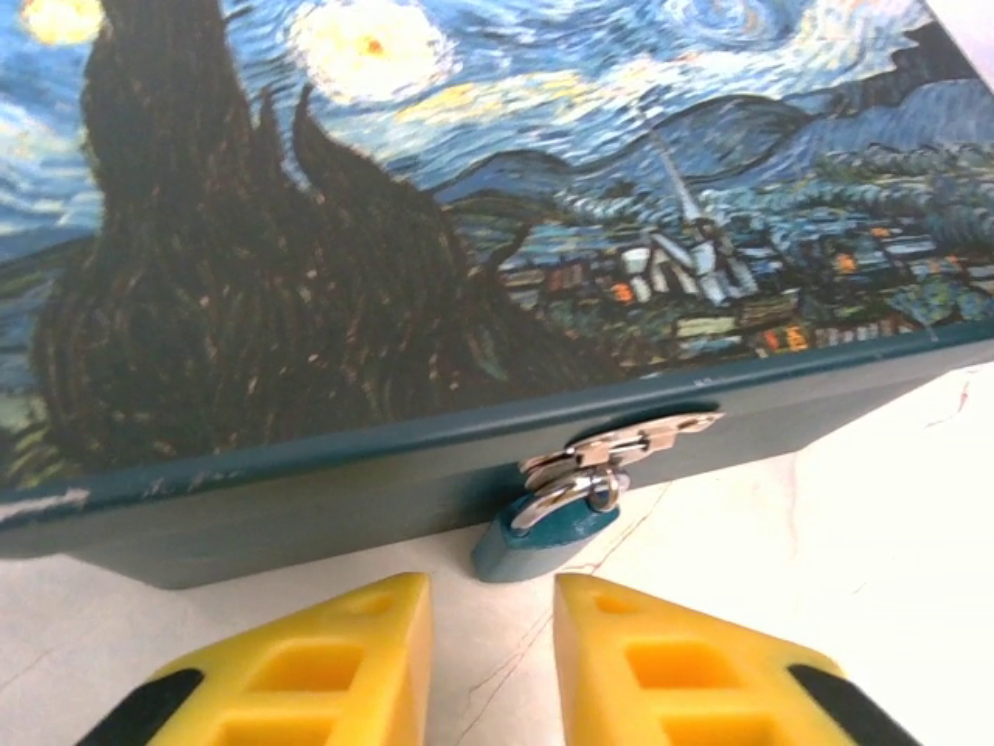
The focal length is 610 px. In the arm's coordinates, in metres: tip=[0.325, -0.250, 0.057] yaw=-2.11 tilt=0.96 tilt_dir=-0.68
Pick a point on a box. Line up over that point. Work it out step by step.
Box: pixel (389, 233)
Spot straight below the gripper: (456, 632)
Offset right in the image ~ -0.019 m
Offset up in the image ~ 0.038 m
Image right, in the arm's axes = (cos(yaw), sin(yaw)) = (cos(-2.11), sin(-2.11)) = (-0.513, -0.858)
Image up, in the arm's axes = (-sin(yaw), cos(yaw)) = (0.858, -0.513)
Move = offset right * image right + offset up * image up = -0.019 * (-0.513, -0.858) + 0.038 * (0.858, -0.513) = (0.042, -0.003) m
Target = tip + move = (0.325, -0.250) + (0.042, -0.003) = (0.367, -0.253) m
Distance to move = sqrt(0.042**2 + (-0.003)**2) = 0.042 m
Lined up to begin with (within 0.02 m)? 0.042 >= 0.02, so no
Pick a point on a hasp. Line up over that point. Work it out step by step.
Hasp: pixel (629, 443)
Spot straight below the gripper: (456, 632)
Offset right in the image ~ 0.016 m
Offset up in the image ~ 0.019 m
Image right, in the arm's axes = (cos(yaw), sin(yaw)) = (cos(-2.11), sin(-2.11)) = (-0.513, -0.858)
Image up, in the arm's axes = (-sin(yaw), cos(yaw)) = (0.858, -0.513)
Move = offset right * image right + offset up * image up = 0.016 * (-0.513, -0.858) + 0.019 * (0.858, -0.513) = (0.008, -0.023) m
Target = tip + move = (0.325, -0.250) + (0.008, -0.023) = (0.333, -0.273) m
Distance to move = sqrt(0.008**2 + (-0.023)**2) = 0.024 m
Lined up to begin with (within 0.02 m)? 0.024 >= 0.02, so no
